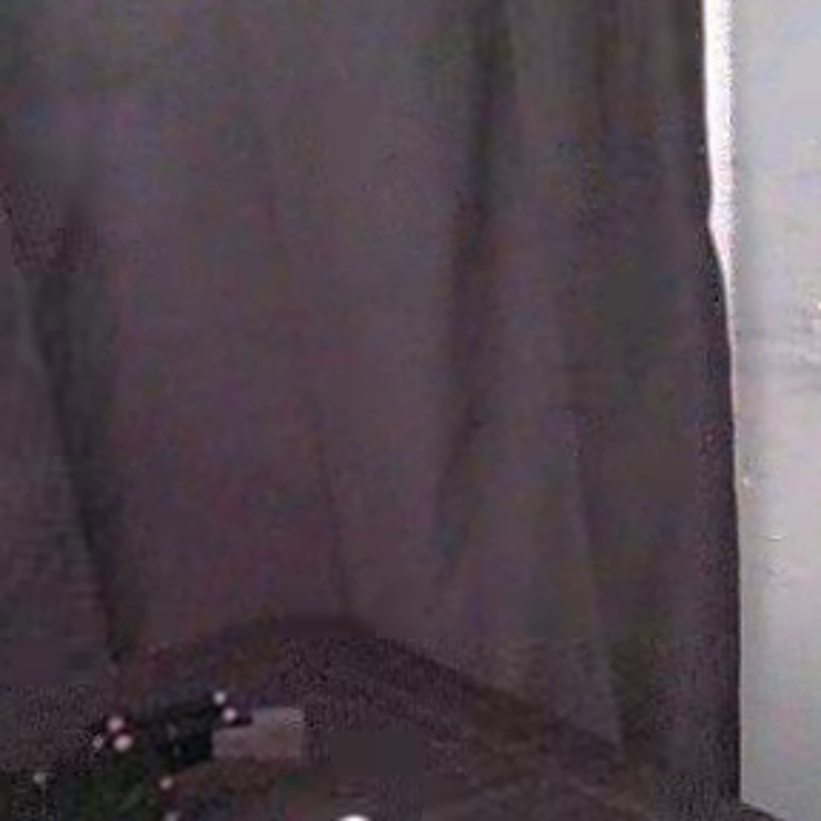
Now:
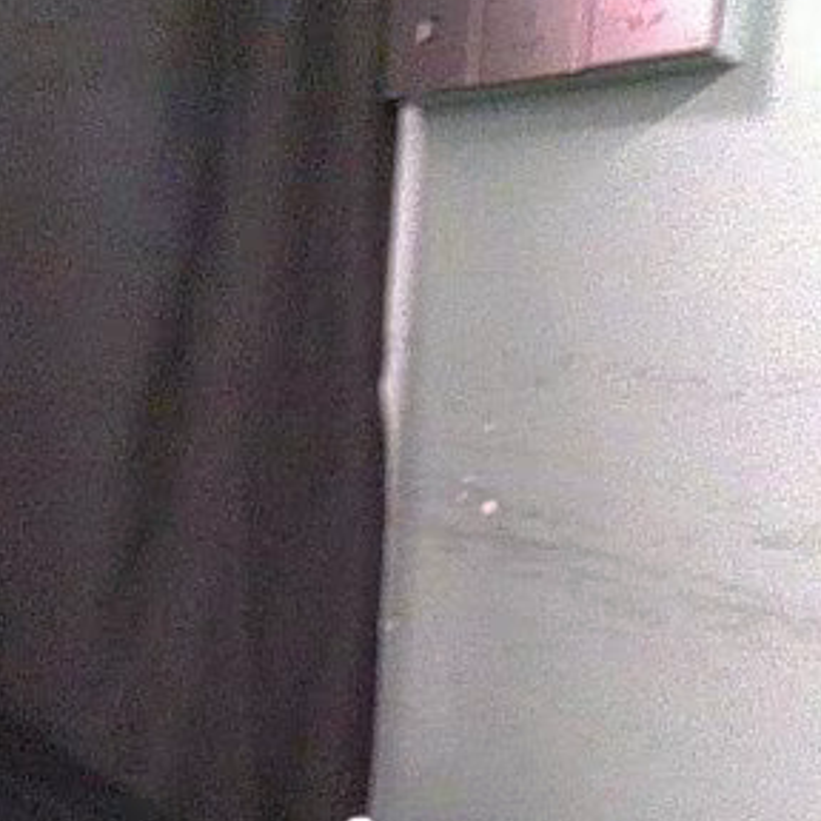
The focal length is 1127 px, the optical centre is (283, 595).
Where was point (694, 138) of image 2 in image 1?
out of view
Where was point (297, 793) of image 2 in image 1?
[659, 668]
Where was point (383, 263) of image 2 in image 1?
[696, 81]
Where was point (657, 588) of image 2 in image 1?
out of view
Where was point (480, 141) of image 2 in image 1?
out of view
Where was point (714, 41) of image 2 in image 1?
out of view
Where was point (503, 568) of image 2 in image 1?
out of view
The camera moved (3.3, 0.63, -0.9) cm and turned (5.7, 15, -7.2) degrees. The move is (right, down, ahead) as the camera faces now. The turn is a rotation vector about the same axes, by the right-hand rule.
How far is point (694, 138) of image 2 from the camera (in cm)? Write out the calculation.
Match in image 1: out of view, so can't triangulate
Estimated depth ≈ 70.2 cm
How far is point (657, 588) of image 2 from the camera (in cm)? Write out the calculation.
Match in image 1: out of view, so can't triangulate
Estimated depth ≈ 75.5 cm
